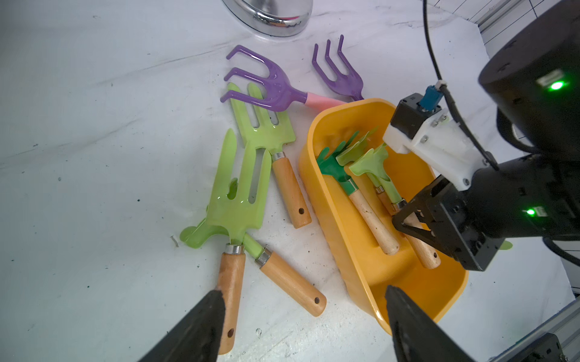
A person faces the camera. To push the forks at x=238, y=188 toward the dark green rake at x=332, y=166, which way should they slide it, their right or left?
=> Left.
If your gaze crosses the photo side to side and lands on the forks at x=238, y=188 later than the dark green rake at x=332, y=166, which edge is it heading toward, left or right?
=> Left.
